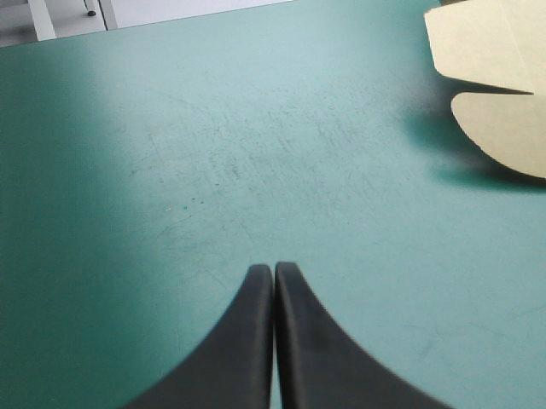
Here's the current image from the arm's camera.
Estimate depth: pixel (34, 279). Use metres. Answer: 0.351
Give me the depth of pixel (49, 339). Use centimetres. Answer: 31.5
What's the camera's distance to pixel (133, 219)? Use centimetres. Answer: 40.0
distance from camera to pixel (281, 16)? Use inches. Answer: 28.7
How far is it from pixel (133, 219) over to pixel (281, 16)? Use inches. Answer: 19.1
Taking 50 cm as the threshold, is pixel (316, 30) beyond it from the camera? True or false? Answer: true
